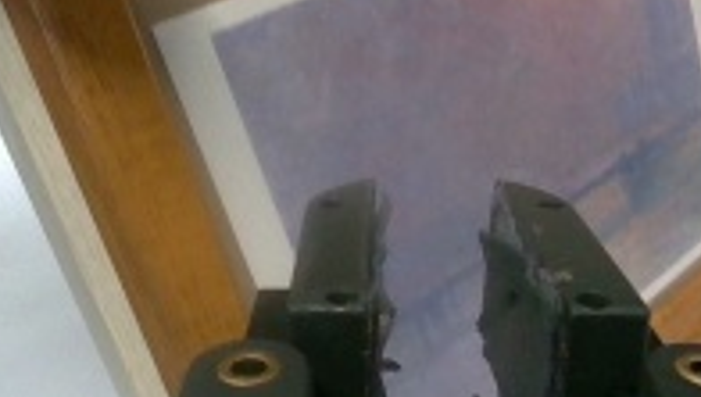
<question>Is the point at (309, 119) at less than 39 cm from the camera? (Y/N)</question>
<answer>Y</answer>
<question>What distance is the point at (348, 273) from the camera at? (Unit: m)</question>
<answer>0.084</answer>
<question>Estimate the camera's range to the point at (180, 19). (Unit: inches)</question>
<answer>6.1</answer>
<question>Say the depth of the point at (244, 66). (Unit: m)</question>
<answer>0.165</answer>
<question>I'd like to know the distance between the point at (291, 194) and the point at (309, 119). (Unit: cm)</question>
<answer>1.7</answer>
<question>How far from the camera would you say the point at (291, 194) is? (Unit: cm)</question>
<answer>17.4</answer>
